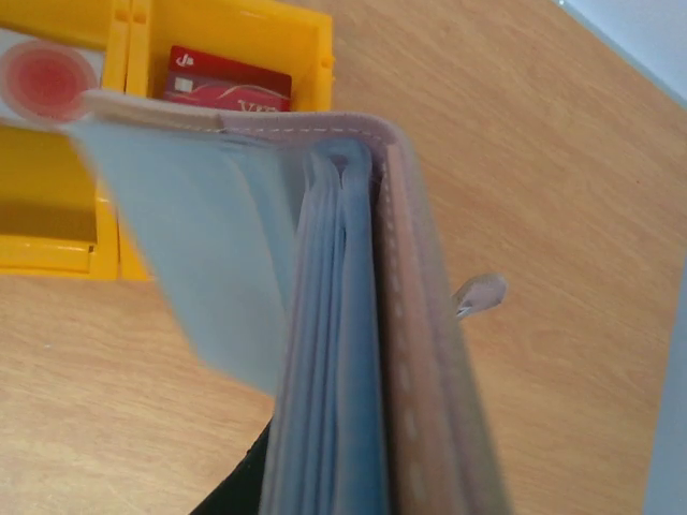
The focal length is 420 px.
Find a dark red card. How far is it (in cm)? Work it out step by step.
Position in the image: (191, 61)
Endpoints: (170, 57), (291, 84)
Size in the image = sqrt((291 - 170)**2 + (84 - 57)**2) = 124 px
Physical size ~ 8.4 cm
Distance from the camera = focal length * physical size / size in the image = 420 * 8.4 / 124 = 28.5 cm
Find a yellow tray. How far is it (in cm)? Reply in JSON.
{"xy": [60, 230], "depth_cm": 27.3}
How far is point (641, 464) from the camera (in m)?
0.462
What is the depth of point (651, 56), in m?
0.536
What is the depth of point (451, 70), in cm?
41.2
